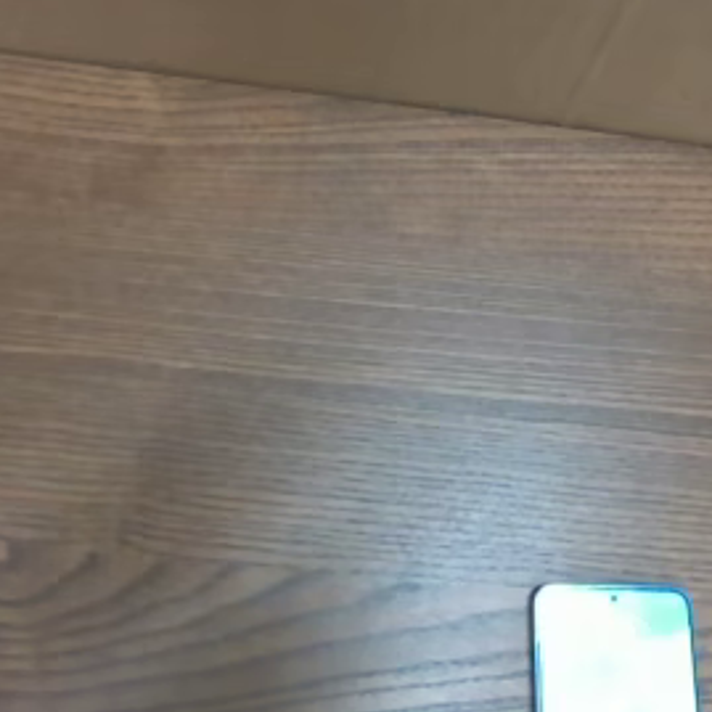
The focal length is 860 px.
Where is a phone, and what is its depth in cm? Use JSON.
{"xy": [618, 708], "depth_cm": 38.5}
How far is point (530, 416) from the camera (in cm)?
43.6
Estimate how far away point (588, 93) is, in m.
0.472
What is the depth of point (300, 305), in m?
0.443
